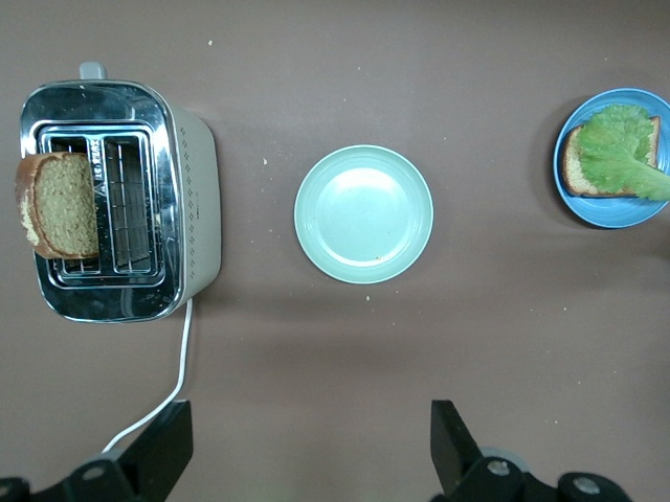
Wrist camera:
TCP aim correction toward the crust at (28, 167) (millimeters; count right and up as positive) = [-268, 123]
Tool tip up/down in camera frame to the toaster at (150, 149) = up
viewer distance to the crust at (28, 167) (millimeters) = 360
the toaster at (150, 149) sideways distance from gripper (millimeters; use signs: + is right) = -178
